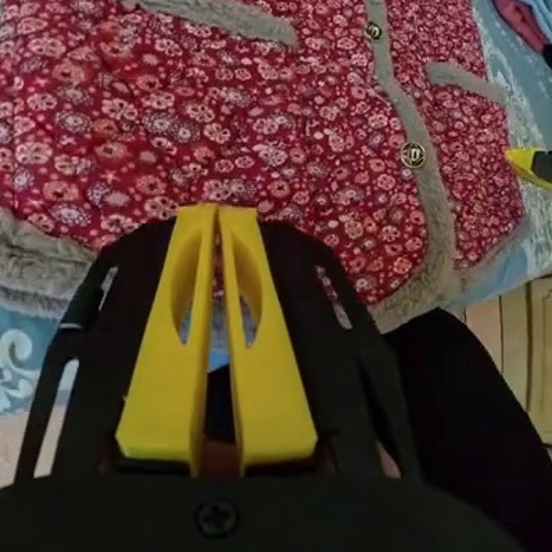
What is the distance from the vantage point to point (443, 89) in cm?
37.6

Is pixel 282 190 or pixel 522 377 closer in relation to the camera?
pixel 282 190

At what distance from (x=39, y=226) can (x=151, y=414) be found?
0.133 metres

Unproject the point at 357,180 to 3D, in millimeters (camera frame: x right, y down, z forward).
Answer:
(61, -68, 279)

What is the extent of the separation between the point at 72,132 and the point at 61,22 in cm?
6.6

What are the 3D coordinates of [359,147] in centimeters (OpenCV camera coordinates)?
(6.7, -9.7, 28.9)

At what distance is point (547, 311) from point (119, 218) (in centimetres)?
181.1

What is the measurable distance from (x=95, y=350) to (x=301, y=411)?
43 millimetres

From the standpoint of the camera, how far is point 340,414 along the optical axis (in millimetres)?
73

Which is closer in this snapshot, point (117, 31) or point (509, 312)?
point (117, 31)

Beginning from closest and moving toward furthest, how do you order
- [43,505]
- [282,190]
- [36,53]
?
[43,505]
[36,53]
[282,190]

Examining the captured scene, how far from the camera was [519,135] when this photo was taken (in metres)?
0.607

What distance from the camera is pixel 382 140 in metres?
0.292

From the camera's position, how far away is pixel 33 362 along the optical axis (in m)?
0.185

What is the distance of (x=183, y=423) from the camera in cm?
6.8

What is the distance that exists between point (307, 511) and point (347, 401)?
2.5 cm

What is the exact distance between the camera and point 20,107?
5.96 inches

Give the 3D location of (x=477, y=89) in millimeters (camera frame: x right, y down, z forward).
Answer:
(251, -213, 405)

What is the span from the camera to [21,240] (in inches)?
5.92

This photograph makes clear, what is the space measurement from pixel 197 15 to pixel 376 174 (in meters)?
0.171

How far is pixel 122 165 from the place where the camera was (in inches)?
7.02

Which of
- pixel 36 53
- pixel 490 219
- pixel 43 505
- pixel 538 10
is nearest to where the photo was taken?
pixel 43 505

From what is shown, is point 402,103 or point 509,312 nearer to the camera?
point 402,103
